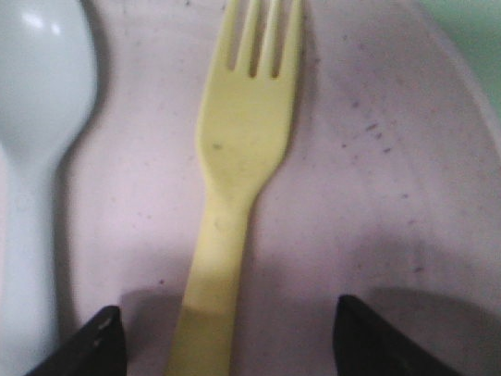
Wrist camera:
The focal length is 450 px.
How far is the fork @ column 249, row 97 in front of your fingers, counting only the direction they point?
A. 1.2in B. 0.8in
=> A.
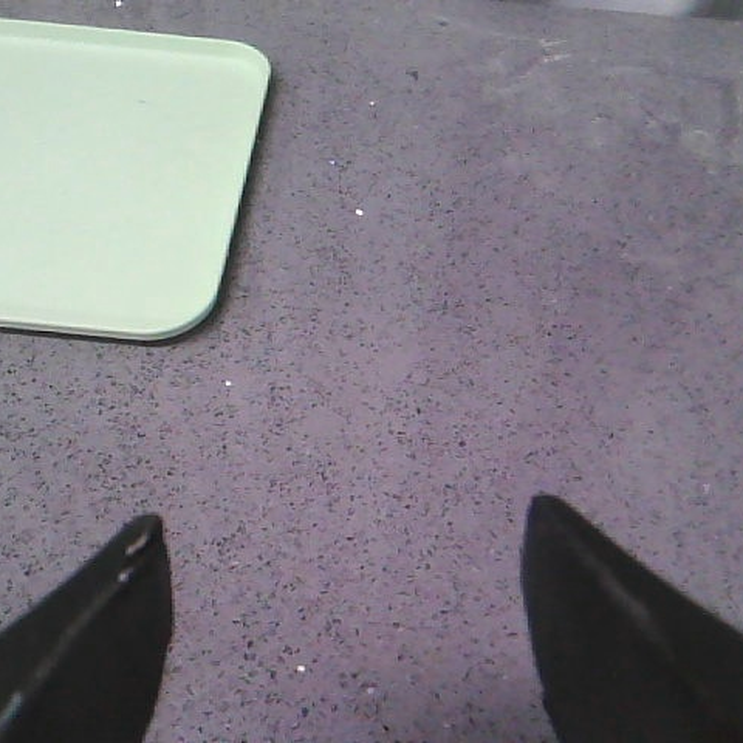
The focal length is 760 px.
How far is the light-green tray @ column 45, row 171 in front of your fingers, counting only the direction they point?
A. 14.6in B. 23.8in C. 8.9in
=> A.
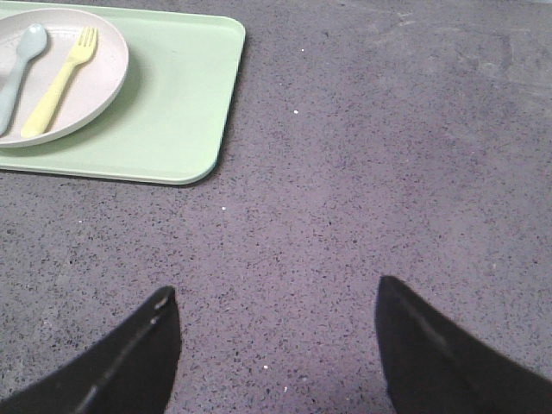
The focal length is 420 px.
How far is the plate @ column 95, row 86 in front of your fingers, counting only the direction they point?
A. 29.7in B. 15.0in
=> B.
